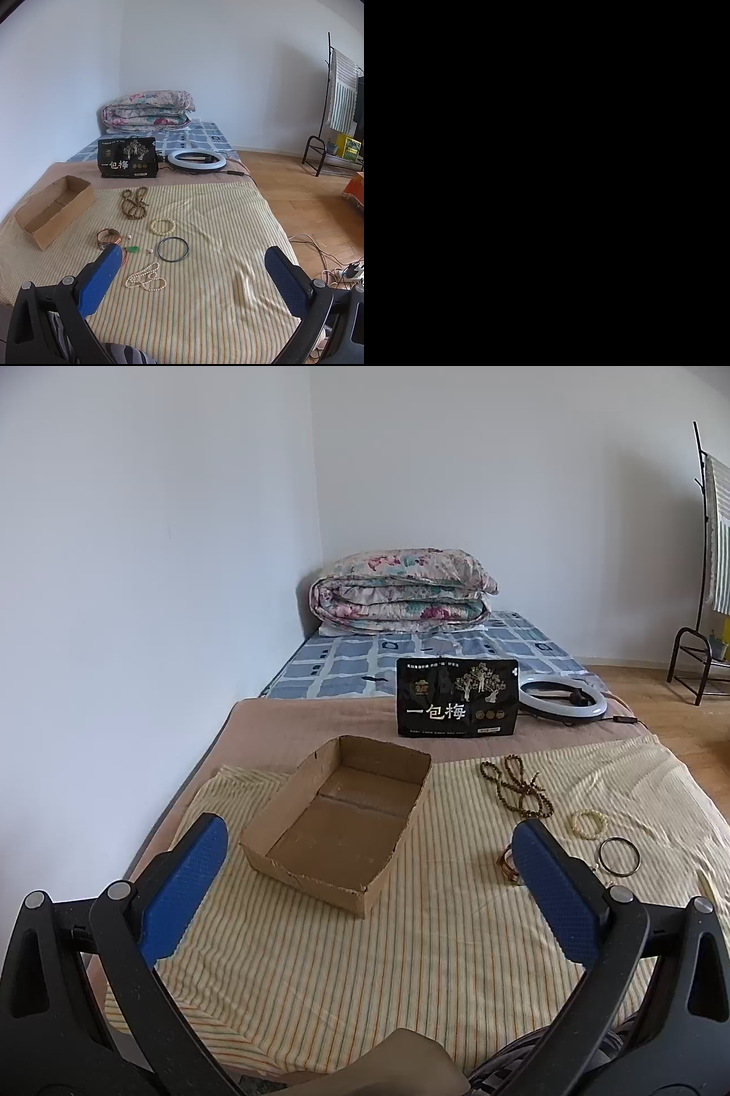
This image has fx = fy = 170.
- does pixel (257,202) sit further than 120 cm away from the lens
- nope
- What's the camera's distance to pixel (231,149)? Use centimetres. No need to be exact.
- 96 cm
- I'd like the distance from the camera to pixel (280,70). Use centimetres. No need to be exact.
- 138 cm
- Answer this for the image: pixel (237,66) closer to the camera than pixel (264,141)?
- yep
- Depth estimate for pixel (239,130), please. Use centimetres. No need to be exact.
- 178 cm
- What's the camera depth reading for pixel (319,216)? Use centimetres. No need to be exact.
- 89 cm
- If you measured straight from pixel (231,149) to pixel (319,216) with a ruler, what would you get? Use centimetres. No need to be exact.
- 77 cm
